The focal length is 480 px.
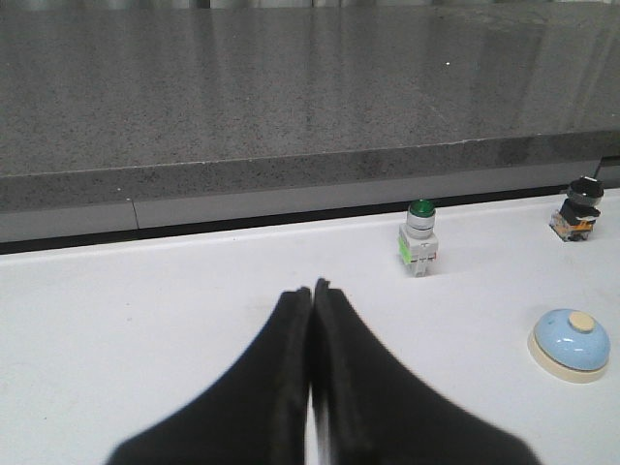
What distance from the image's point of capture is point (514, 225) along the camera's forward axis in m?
0.570

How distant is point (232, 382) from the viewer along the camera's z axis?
0.073 m

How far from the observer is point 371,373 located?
0.245ft

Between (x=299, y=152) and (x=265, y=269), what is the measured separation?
0.129 meters

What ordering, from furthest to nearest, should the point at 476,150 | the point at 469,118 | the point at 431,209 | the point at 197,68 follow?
the point at 197,68 > the point at 469,118 > the point at 476,150 > the point at 431,209

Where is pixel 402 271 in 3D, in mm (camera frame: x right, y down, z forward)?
(97, 62, 504)

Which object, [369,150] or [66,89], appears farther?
[66,89]

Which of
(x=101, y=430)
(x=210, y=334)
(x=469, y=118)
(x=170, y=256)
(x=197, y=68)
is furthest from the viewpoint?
(x=197, y=68)

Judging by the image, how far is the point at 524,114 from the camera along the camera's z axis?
58.8 cm

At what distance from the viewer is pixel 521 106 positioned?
1.999ft

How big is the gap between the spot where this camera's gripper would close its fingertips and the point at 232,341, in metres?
0.326

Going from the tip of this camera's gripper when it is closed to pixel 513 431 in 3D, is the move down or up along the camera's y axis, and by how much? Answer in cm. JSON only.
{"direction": "down", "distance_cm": 13.4}

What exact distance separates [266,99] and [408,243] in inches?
10.66

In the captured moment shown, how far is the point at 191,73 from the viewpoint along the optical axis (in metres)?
0.670

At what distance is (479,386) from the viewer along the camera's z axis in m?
0.398

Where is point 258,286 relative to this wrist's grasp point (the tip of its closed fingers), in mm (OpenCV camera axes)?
(-52, 41, 363)

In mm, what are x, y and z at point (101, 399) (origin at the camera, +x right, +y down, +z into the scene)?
(-163, 145, 375)

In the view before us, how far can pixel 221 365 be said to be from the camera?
1.325ft

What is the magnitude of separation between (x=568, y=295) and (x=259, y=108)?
1.314 ft

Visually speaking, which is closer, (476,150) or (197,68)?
(476,150)

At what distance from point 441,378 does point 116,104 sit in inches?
18.66

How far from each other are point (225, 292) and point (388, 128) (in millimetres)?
264

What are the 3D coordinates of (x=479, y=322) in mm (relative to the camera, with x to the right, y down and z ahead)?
(159, 103, 453)

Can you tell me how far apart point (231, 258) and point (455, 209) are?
0.925 feet

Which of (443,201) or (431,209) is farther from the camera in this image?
(443,201)

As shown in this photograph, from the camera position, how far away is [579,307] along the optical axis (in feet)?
1.550

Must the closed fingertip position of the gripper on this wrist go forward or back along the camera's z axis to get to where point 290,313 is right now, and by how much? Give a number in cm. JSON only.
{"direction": "back", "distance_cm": 1.9}
